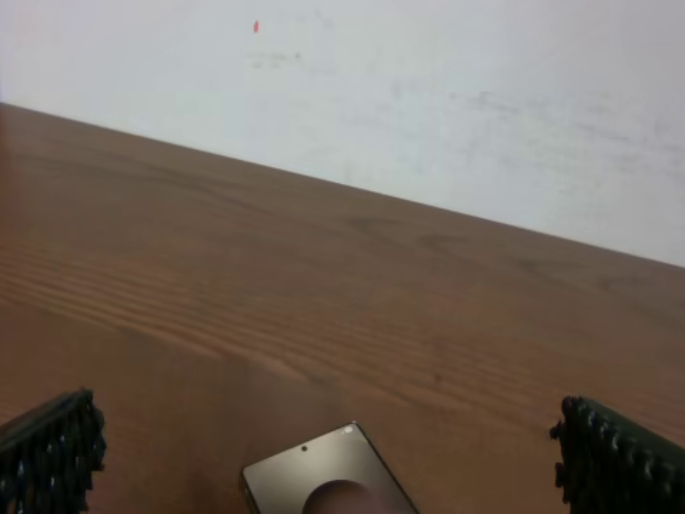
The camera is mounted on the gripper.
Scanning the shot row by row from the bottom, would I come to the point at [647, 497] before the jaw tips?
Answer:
Yes.
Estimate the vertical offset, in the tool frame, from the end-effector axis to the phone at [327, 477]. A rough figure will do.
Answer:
6 in down.
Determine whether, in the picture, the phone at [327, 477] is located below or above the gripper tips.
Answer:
Below.
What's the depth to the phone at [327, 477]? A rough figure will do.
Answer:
~10 in.
